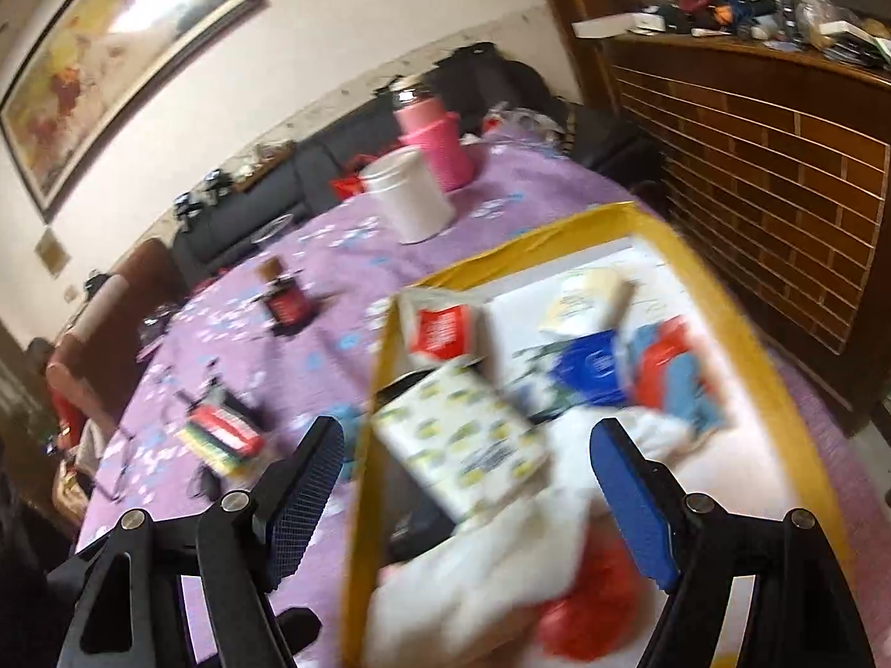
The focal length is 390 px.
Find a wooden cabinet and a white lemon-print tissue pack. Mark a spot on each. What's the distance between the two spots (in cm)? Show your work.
Wooden cabinet: at (759, 156), depth ≈ 61.7 cm
White lemon-print tissue pack: at (459, 437), depth ≈ 18.2 cm
Difference in the image plane ≈ 75.4 cm
Depth difference = 61.7 - 18.2 = 43.5 cm
Distance = sqrt(difference in the image plane^2 + depth difference^2) = sqrt(75.4^2 + 43.5^2) = 87.0 cm
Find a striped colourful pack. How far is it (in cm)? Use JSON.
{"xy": [223, 434], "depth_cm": 28.2}
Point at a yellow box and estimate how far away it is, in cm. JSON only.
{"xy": [715, 284], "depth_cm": 19.6}
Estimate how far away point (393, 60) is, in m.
1.456
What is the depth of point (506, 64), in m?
1.369
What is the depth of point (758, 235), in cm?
75.0
